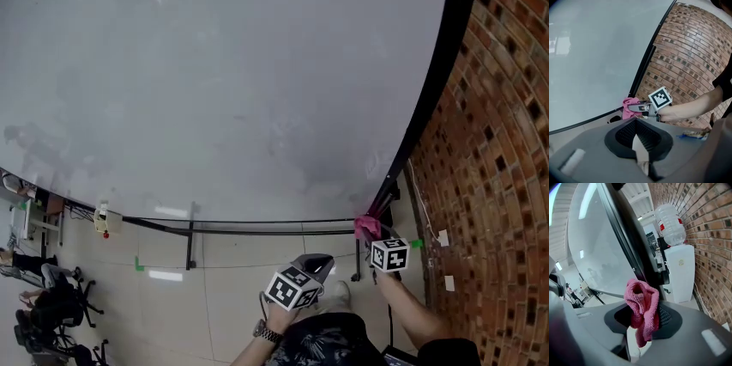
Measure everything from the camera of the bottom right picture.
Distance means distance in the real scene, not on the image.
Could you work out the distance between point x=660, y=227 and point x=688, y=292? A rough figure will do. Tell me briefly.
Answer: The estimated distance from point x=688, y=292 to point x=660, y=227 is 98 cm.
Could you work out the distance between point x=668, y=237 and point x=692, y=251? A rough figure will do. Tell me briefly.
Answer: The estimated distance from point x=692, y=251 to point x=668, y=237 is 29 cm.
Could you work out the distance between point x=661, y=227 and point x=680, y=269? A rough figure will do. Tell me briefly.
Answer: The estimated distance from point x=680, y=269 to point x=661, y=227 is 51 cm.
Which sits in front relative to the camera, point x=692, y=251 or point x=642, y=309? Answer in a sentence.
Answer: Between point x=692, y=251 and point x=642, y=309, the lens is nearest to point x=642, y=309.
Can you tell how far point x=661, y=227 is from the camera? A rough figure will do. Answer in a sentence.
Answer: Relative to the camera, point x=661, y=227 sits at a depth of 45 cm.
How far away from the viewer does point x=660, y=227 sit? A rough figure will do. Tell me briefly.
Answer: From the lens, point x=660, y=227 is about 46 cm away.
